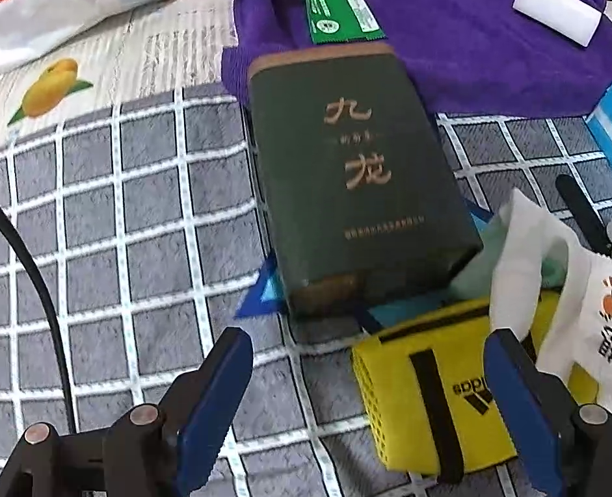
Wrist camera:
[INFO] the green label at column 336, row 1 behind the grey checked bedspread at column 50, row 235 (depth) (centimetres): 7.6
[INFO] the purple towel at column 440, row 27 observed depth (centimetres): 27.5
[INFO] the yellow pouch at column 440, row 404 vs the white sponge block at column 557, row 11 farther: white sponge block
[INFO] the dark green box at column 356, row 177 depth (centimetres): 15.3
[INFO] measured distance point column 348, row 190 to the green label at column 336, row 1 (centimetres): 22.8
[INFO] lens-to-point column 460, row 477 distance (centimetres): 13.9
